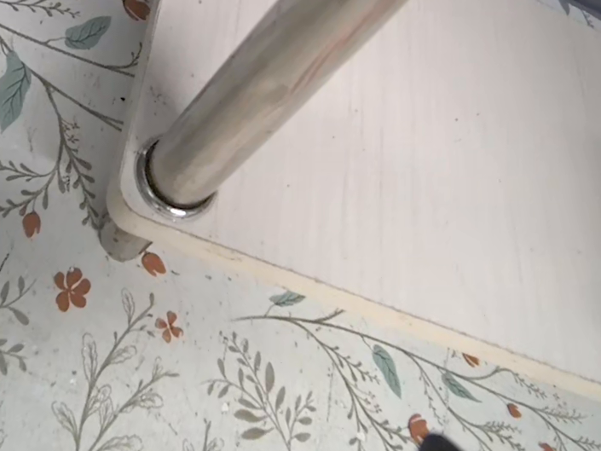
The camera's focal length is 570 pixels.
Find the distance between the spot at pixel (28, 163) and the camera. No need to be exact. Maybe 23 centimeters.
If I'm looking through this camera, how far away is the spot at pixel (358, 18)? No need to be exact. Looks like 12 centimeters.
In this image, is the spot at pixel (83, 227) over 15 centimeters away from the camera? Yep
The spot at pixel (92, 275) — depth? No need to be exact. 24 centimeters.
